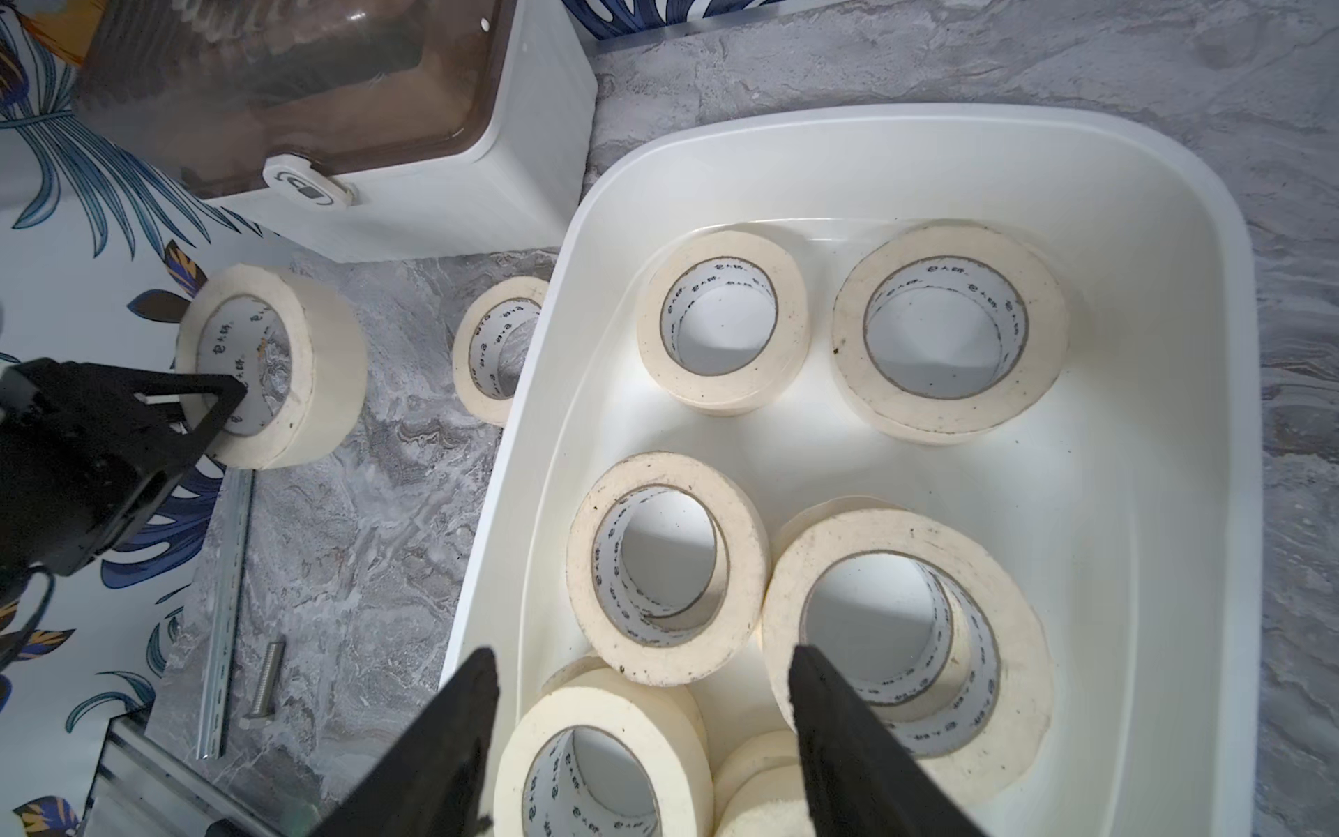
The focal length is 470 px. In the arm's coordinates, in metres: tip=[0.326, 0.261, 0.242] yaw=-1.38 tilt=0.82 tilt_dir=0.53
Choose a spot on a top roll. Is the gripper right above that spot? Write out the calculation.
Top roll: at (736, 298)
Going straight down, the gripper lands at: (753, 608)
Gap right in the image ≈ -0.011 m
Gap up in the image ≈ 0.202 m
Image right, in the arm's axes = (cos(yaw), sin(yaw)) = (cos(-1.38), sin(-1.38)) = (0.190, -0.982)
Image up, in the arm's axes = (-sin(yaw), cos(yaw)) = (0.982, 0.190)
Move = gap right × image right + gap up × image up = -0.011 × (0.190, -0.982) + 0.202 × (0.982, 0.190) = (0.196, 0.049) m
New position = tip + move = (0.326, 0.261) + (0.196, 0.049) = (0.522, 0.310) m
Distance to move = √(0.196² + 0.049²) = 0.202 m
Lined up (within 0.02 m)? 0.202 ≥ 0.02, so no
